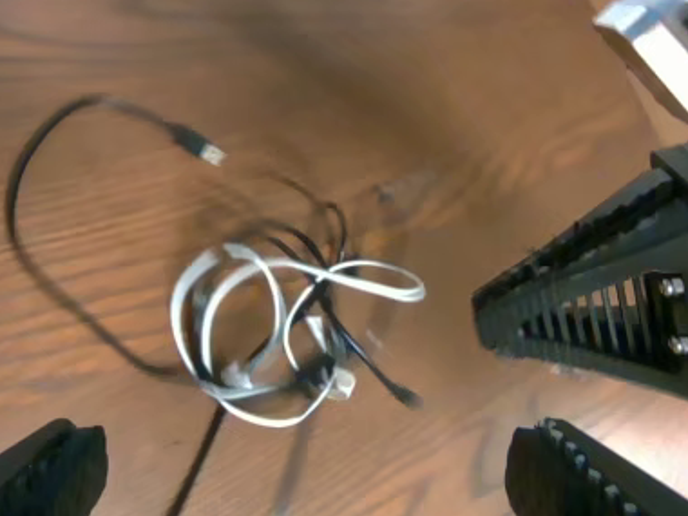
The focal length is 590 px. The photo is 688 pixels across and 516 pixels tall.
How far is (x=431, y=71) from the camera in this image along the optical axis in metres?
0.612

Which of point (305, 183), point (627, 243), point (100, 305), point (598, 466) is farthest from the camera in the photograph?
point (305, 183)

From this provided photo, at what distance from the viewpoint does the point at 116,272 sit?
0.375m

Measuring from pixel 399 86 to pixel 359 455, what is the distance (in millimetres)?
346

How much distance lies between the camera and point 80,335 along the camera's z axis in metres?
0.353

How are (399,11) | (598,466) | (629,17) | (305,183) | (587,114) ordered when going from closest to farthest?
(598,466) < (629,17) < (305,183) < (399,11) < (587,114)

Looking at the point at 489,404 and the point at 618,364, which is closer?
the point at 618,364

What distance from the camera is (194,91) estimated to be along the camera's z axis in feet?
1.460

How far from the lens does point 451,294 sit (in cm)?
54.2

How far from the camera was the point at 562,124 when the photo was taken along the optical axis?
28.47 inches

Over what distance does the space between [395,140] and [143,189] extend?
24.9 cm

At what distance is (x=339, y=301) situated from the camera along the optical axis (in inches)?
18.48

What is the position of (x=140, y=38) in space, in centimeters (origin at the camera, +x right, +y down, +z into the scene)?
(-15.3, -16.5, 42.9)

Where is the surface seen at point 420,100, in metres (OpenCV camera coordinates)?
(0.076, -0.157, 0.589)

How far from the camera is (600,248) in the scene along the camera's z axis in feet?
0.652

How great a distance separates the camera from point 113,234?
38.1cm

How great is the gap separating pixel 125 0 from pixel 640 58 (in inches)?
15.36

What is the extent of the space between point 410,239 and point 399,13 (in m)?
0.250

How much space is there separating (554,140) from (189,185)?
0.465 m

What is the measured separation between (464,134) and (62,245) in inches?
16.18

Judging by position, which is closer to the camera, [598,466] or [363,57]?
[598,466]

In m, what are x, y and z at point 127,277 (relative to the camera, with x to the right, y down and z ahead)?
(-0.142, 0.013, 0.379)

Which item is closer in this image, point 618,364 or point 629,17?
point 629,17
